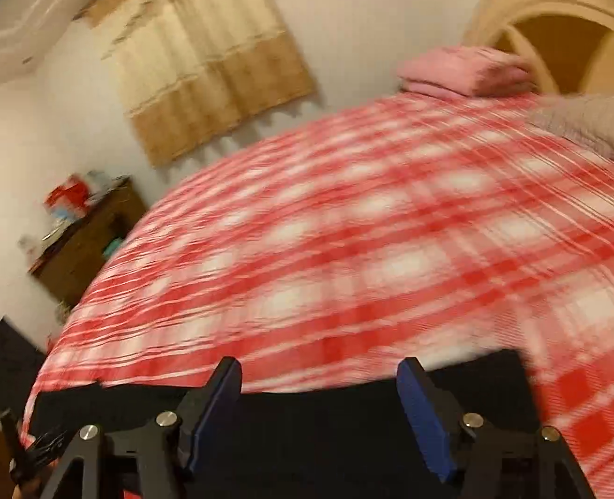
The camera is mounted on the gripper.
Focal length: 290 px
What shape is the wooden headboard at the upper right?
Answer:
Curved, like an arch
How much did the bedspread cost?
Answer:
I can't tell the bedspread's price from a photo.
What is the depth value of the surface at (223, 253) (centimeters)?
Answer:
Roughly 55.9 cm from the viewpoint.
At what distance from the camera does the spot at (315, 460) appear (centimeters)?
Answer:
Somewhere near 18.5 cm.
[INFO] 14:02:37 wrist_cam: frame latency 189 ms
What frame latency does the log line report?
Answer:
189 ms
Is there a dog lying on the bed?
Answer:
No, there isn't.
